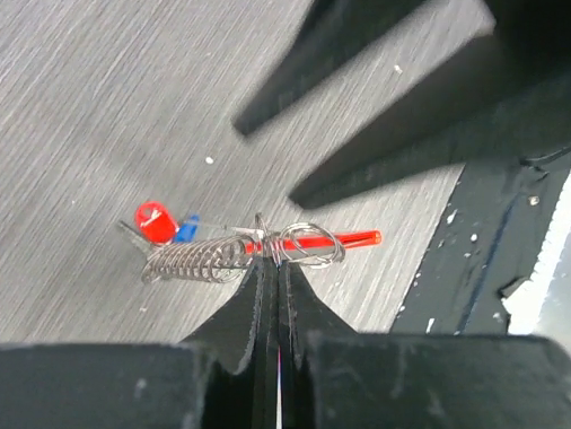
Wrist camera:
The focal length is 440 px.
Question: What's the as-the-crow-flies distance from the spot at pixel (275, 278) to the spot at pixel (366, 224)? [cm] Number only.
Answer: 24.5

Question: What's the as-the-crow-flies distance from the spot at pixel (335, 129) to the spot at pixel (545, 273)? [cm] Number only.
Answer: 23.9

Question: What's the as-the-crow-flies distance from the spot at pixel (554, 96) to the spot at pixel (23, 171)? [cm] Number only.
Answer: 30.1

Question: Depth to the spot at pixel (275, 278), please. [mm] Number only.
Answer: 121

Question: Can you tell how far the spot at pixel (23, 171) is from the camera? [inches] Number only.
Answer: 11.2

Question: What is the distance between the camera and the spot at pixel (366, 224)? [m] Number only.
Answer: 0.356

